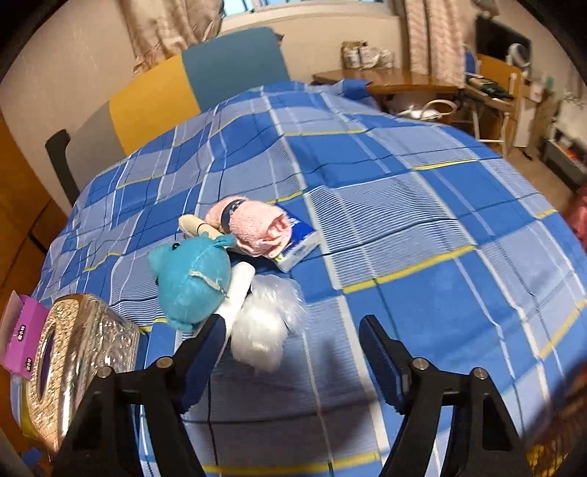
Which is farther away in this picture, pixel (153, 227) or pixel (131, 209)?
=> Pixel (131, 209)
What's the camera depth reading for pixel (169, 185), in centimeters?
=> 49.9 centimeters
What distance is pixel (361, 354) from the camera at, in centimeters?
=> 16.8 centimeters
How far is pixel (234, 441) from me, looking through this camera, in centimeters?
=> 13.6 centimeters
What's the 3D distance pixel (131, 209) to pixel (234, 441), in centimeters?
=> 57.2 centimeters
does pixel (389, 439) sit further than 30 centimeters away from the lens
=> No
